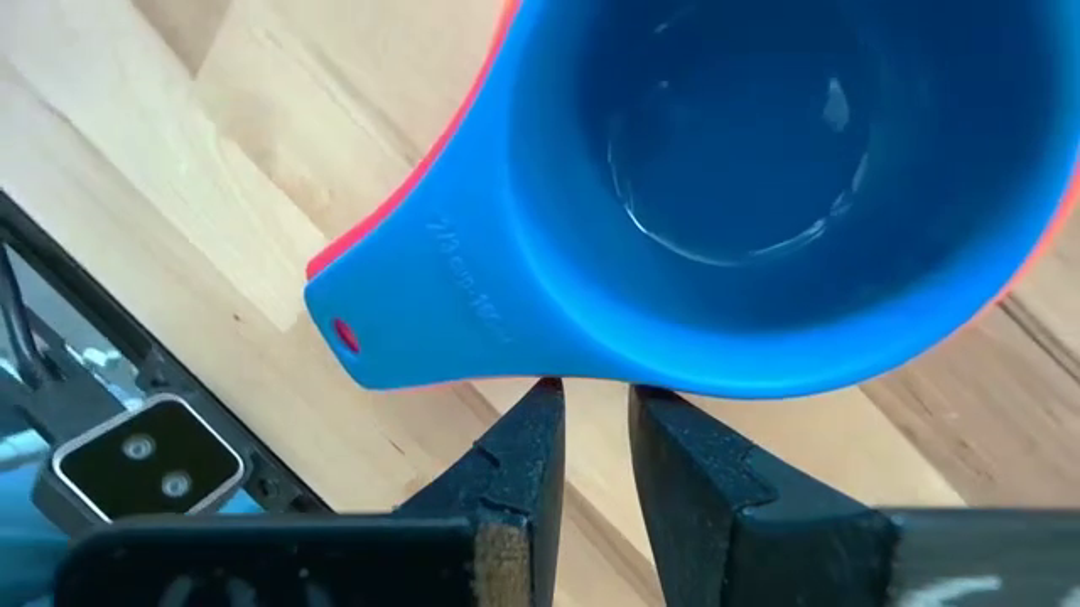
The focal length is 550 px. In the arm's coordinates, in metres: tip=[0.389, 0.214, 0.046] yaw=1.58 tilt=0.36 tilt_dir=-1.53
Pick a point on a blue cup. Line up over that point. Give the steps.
Blue cup: pixel (733, 193)
Spot straight below the gripper: (649, 311)
Offset right in the image ≈ 0.018 m
Offset up in the image ≈ 0.036 m
Image right, in the arm's axes = (cos(yaw), sin(yaw)) = (cos(1.58), sin(1.58)) = (-0.009, 1.000)
Image up, in the arm's axes = (-sin(yaw), cos(yaw)) = (-1.000, -0.009)
Move = offset right × image right + offset up × image up = 0.018 × (-0.009, 1.000) + 0.036 × (-1.000, -0.009) = (-0.036, 0.018) m
Goal = tip + move = (0.389, 0.214) + (-0.036, 0.018) = (0.353, 0.232) m
Length of the move = √((-0.036)² + 0.018²) = 0.040 m
Lined up to begin with (within 0.02 m)? 0.040 ≥ 0.02, so no
